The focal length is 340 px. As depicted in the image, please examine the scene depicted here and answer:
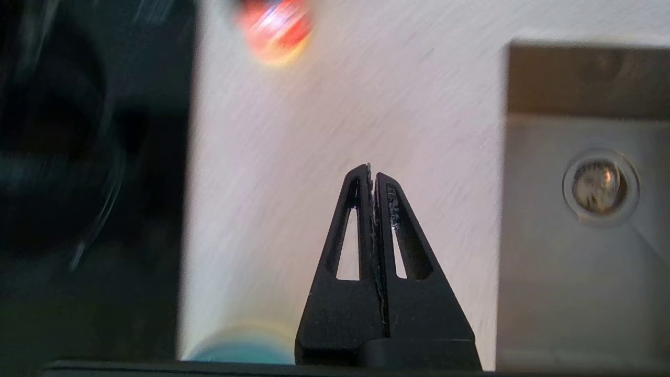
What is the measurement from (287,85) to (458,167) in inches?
7.01

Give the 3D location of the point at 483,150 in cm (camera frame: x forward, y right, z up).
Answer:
(31.8, 13.8, 3.9)

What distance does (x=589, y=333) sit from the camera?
1.037ft

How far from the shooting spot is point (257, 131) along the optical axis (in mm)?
316

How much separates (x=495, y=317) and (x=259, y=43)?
0.335m

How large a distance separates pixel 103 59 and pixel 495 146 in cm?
37.8

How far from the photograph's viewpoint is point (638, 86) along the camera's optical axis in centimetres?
34.0

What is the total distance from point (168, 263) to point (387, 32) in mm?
295

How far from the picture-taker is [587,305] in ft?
1.049

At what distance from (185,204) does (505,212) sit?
299 millimetres

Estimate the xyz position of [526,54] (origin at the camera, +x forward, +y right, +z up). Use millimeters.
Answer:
(326, 183, 133)

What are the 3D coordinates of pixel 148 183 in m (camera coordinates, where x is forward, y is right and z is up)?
(0.311, -0.173, 0.009)

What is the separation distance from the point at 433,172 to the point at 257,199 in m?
0.165

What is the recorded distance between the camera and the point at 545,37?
32.1cm

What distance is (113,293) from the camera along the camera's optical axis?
306mm

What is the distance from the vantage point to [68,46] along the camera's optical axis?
31.8cm

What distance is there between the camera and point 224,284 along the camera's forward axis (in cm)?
31.0

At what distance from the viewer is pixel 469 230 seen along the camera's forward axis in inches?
12.39
